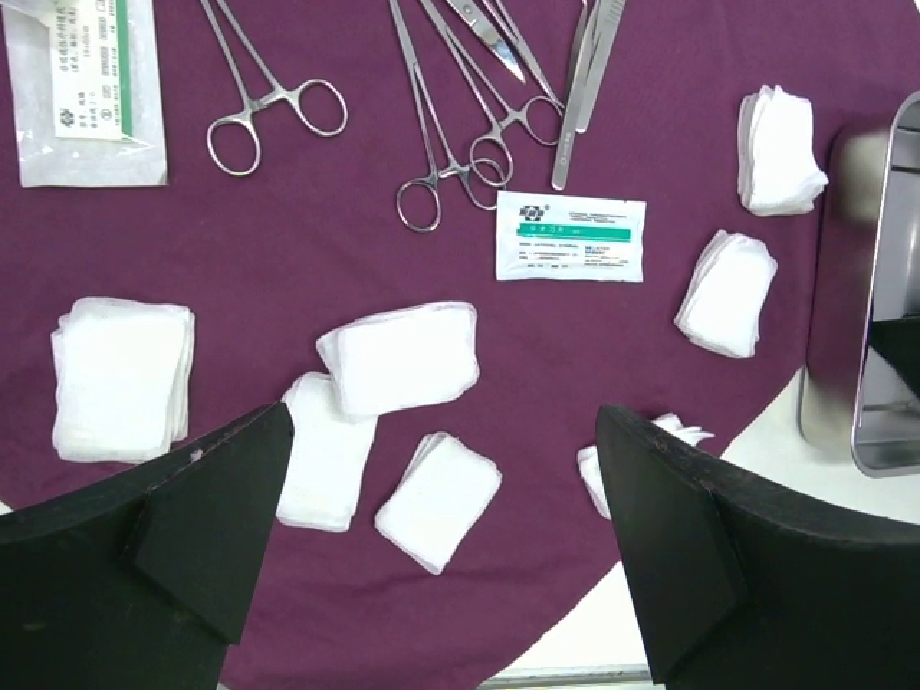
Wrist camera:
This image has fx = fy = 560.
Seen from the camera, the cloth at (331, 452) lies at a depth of 0.292 metres.
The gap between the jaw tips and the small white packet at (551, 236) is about 0.197 metres.
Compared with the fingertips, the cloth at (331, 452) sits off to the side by 0.063 metres left.
